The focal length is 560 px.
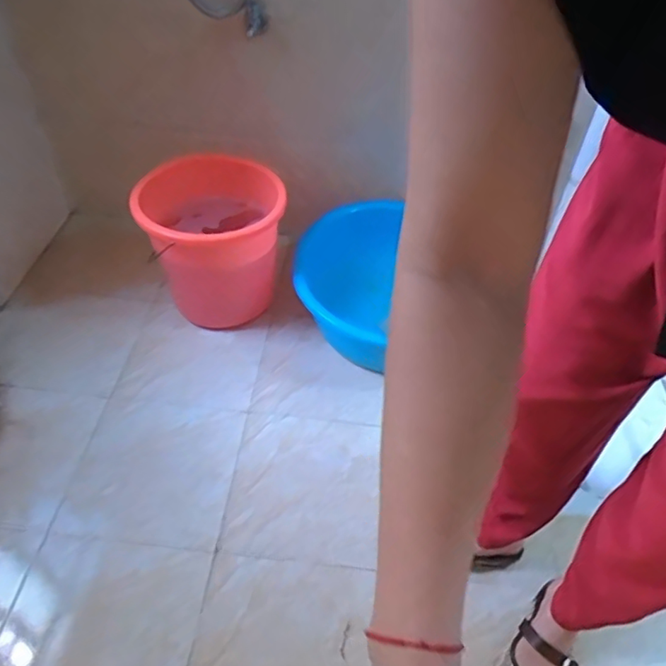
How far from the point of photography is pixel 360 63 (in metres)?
1.427

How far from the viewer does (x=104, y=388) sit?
47.02 inches

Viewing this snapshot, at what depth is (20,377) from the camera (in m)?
1.189

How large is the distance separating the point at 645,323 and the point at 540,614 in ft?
1.805

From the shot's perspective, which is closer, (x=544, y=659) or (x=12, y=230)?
(x=544, y=659)

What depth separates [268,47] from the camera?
1255mm

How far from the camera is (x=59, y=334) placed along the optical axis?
124.5 cm

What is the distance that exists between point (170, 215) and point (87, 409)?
46.0 centimetres

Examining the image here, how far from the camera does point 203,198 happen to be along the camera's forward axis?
129.4cm

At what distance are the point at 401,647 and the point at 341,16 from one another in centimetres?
137.7

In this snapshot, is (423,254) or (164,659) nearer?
(423,254)

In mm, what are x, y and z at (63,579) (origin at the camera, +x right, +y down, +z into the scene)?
(-454, 415, 941)

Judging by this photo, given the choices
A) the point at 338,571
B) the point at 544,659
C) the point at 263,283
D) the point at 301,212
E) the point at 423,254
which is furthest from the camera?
the point at 301,212

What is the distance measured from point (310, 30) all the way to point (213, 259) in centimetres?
61.2

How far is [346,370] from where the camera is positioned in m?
1.263

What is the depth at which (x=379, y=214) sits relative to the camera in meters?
1.363

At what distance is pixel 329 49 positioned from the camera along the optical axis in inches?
53.23

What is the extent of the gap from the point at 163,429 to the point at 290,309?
1.433 ft

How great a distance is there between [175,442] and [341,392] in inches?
14.26

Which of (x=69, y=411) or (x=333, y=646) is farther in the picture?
(x=69, y=411)

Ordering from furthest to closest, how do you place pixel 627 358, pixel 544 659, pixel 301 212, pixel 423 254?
1. pixel 301 212
2. pixel 544 659
3. pixel 627 358
4. pixel 423 254

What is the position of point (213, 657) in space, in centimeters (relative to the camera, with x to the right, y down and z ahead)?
(-18.3, 49.9, 85.8)

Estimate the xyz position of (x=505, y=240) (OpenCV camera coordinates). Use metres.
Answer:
(0.087, -0.047, 0.280)
